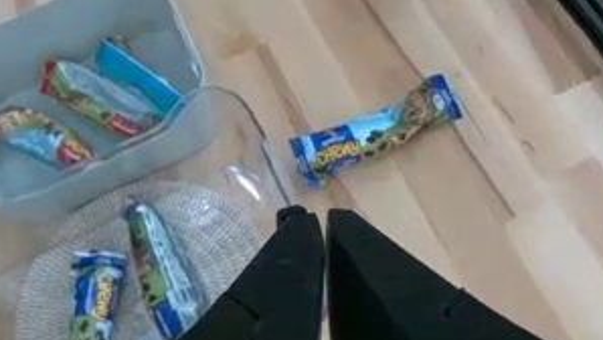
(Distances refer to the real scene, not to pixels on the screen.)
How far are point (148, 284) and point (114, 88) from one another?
0.17m

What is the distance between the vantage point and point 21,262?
0.50 meters

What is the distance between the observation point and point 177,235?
1.600 ft

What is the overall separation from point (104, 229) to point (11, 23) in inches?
6.89

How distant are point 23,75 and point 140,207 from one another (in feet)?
0.57

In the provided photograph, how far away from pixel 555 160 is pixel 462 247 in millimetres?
96

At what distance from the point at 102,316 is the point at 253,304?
1.344 feet

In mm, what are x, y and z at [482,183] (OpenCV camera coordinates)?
(131, 9, 490)

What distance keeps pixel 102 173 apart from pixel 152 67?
11.5 centimetres

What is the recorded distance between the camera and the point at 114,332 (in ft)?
1.53

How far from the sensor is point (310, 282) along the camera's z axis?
7.9cm

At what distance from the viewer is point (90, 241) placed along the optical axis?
1.619 ft

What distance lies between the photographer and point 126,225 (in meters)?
0.49

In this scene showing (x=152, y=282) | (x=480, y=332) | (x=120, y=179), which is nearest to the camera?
(x=480, y=332)

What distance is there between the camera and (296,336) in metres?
0.07

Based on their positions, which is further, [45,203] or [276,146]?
[276,146]

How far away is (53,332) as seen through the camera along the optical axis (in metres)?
0.47

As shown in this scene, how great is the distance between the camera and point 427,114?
494 mm

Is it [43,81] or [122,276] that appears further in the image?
[43,81]

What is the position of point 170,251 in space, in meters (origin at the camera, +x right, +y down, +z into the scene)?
(-0.093, 0.057, 0.467)

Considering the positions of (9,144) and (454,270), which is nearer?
(454,270)

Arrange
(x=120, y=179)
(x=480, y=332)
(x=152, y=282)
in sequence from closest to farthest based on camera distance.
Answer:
1. (x=480, y=332)
2. (x=152, y=282)
3. (x=120, y=179)

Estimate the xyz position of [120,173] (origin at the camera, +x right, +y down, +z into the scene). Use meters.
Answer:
(-0.135, 0.002, 0.487)
